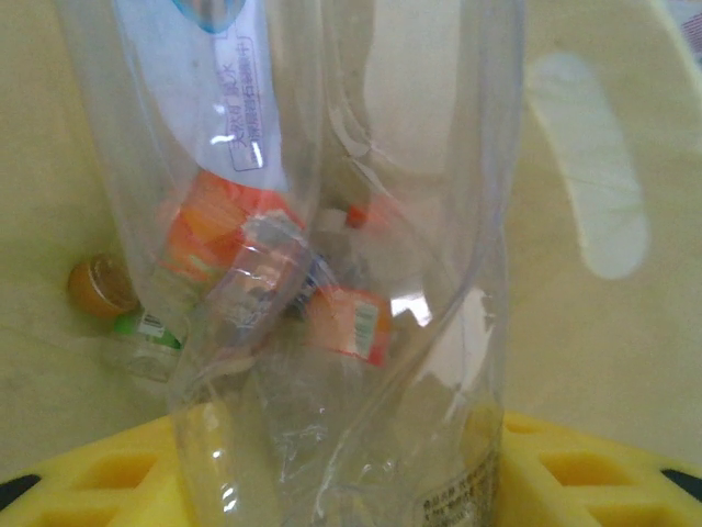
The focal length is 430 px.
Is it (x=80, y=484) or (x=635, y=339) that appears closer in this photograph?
(x=80, y=484)

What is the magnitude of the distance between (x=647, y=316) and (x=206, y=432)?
14.0cm

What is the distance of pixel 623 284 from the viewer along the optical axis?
0.496ft

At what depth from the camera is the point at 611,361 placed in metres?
0.149

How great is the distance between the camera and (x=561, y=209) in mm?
177

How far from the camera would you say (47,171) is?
0.203 metres

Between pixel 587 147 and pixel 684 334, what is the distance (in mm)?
72

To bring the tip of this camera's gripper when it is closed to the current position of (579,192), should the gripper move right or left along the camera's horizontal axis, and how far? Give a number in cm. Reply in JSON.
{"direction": "right", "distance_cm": 9.1}

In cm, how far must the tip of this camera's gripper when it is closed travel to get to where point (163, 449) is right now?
3.8

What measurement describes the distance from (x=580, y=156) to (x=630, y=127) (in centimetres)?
2.0

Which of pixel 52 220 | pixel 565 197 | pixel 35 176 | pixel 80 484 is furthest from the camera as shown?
pixel 52 220

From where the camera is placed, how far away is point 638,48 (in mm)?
134

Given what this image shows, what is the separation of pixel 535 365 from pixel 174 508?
162mm

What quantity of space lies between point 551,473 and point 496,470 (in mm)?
11

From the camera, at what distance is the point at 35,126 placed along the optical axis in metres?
0.186

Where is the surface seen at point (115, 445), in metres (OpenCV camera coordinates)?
(-0.039, 0.030, 0.072)

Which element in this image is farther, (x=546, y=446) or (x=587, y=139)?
(x=587, y=139)

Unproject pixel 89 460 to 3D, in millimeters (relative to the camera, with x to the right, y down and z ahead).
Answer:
(-40, 31, 68)

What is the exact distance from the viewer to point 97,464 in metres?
0.068

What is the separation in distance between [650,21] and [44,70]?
0.231 metres

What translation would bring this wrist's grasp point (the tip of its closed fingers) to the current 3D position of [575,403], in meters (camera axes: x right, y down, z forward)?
(0.085, 0.017, 0.067)

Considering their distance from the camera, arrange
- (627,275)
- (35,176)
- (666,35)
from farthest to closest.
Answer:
(35,176)
(627,275)
(666,35)

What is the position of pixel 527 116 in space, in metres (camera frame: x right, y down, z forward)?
(0.075, -0.061, 0.175)

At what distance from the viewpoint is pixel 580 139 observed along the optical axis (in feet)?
0.523

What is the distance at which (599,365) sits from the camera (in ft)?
0.504

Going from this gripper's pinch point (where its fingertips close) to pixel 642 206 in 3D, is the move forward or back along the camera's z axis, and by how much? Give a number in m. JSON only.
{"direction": "forward", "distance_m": 0.051}

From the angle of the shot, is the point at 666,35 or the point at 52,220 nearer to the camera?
the point at 666,35
